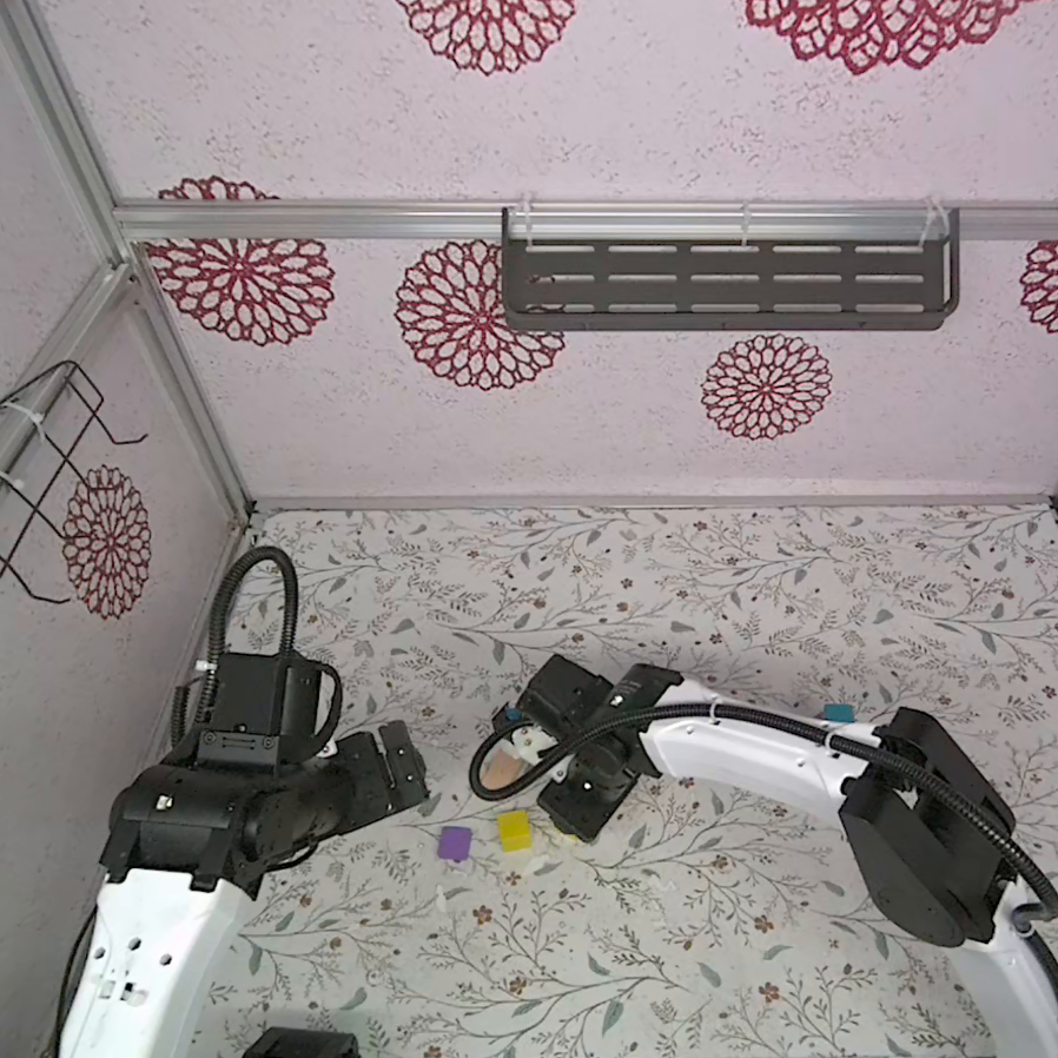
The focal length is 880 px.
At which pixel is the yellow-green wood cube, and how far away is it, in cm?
(516, 833), 91.9 cm
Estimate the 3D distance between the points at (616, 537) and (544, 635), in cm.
19.3
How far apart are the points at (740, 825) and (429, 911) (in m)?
0.332
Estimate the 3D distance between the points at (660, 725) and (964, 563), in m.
0.693
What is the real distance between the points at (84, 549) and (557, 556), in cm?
54.6
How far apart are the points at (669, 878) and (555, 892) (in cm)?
11.8
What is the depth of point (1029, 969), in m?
0.591
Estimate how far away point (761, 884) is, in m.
0.895
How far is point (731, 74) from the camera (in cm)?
85.6
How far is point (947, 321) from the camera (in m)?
0.943
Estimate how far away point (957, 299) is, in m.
0.924
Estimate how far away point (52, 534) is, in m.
0.801
